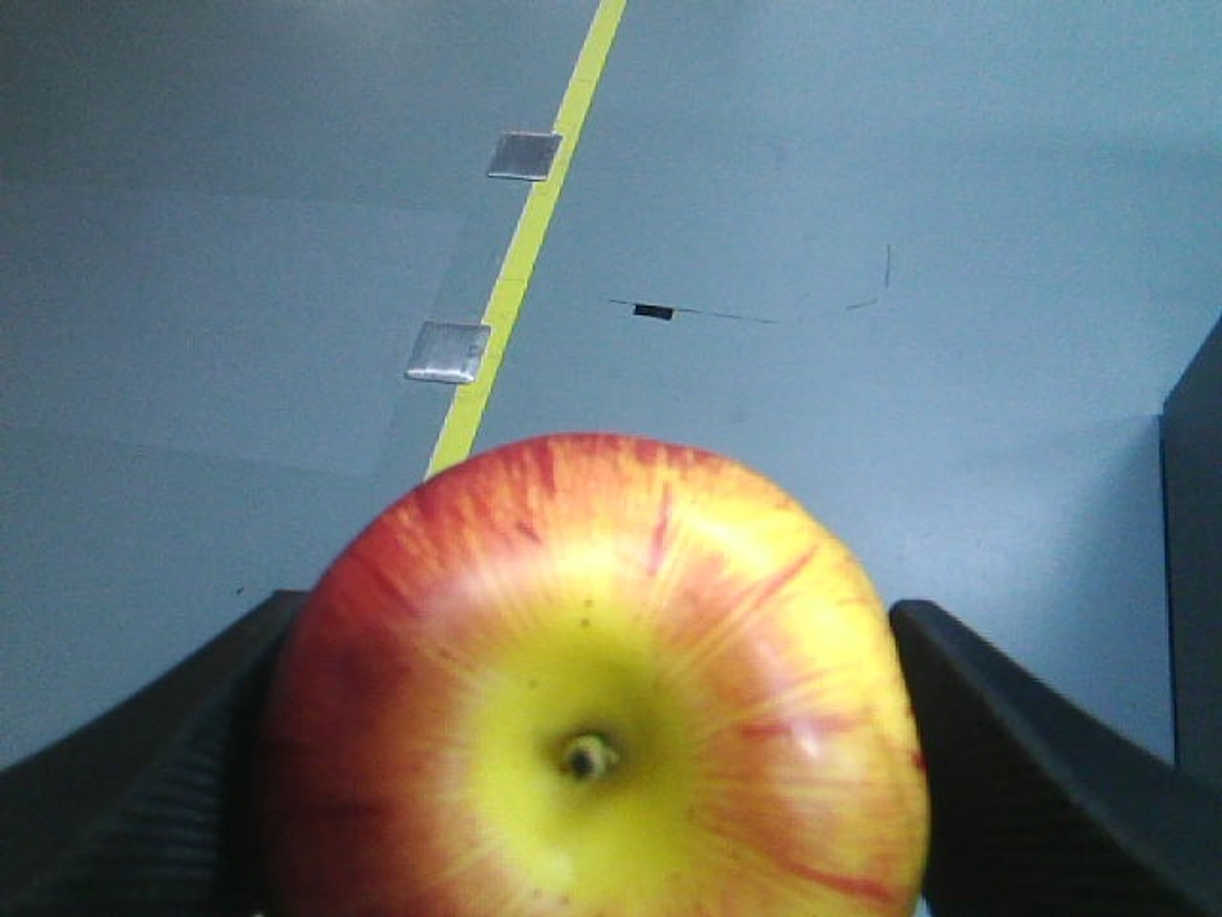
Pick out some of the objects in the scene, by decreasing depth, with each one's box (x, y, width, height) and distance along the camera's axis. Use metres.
silver metal plate: [487, 132, 74, 49]; 1.714 m
silver metal plate: [405, 321, 86, 63]; 1.501 m

